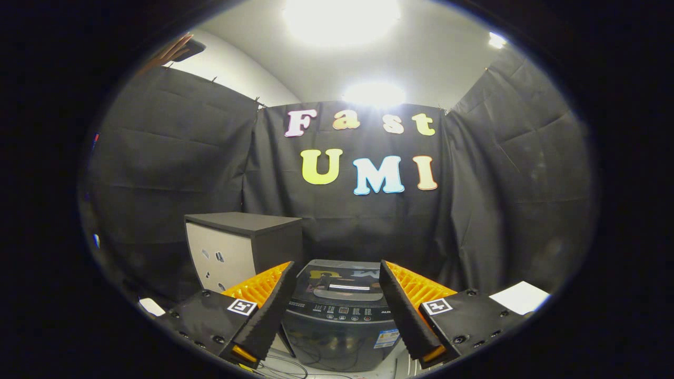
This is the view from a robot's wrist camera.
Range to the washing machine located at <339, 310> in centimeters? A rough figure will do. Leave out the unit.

38

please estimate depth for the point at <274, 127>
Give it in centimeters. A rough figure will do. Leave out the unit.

131

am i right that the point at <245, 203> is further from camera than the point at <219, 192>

yes

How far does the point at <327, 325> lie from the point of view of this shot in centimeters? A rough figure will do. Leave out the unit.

32

